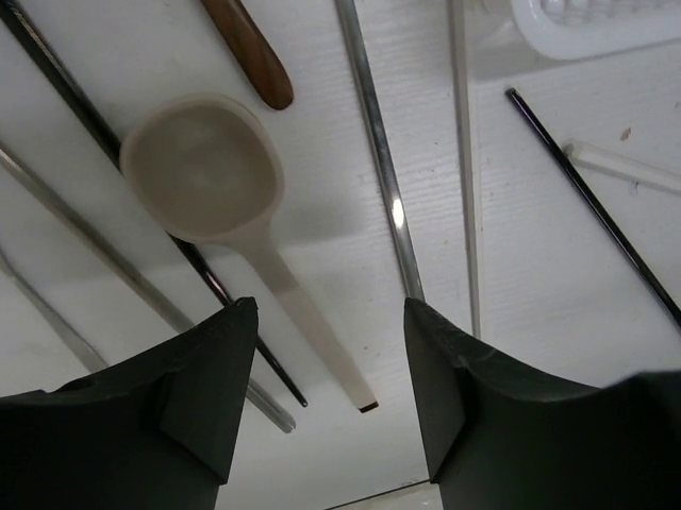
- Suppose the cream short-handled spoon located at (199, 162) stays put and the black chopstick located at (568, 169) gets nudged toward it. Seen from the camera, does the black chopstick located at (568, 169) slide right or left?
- left
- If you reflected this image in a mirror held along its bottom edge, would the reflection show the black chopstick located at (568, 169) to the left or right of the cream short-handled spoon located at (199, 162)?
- right
